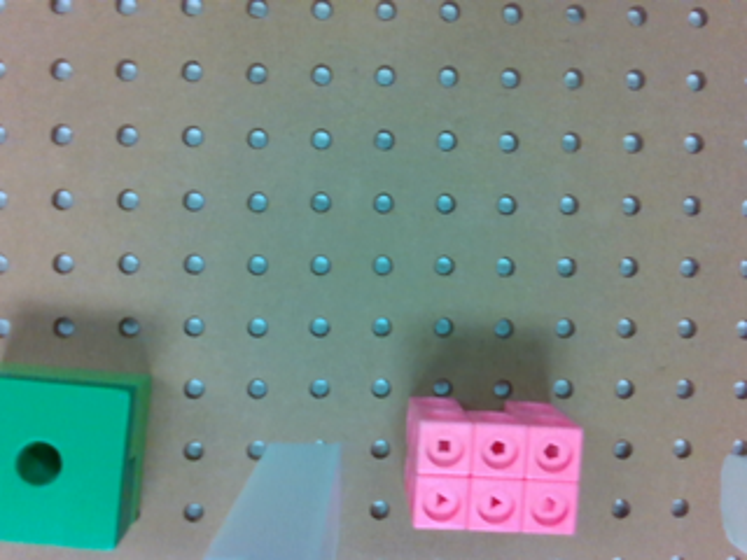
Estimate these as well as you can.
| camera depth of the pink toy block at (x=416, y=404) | 11.1 inches |
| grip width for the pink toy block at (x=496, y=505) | 0.8 inches |
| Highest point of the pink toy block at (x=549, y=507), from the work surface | 1.5 inches |
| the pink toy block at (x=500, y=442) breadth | 0.7 inches |
